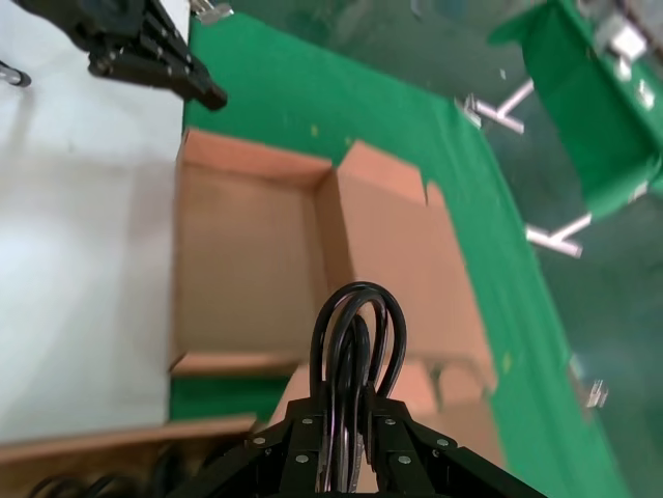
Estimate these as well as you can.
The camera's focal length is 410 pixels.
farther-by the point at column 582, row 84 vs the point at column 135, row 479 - 1.5m
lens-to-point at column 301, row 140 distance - 0.6m
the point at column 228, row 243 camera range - 0.4m
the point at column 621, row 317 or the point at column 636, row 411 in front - The point at column 636, row 411
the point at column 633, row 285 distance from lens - 2.3m
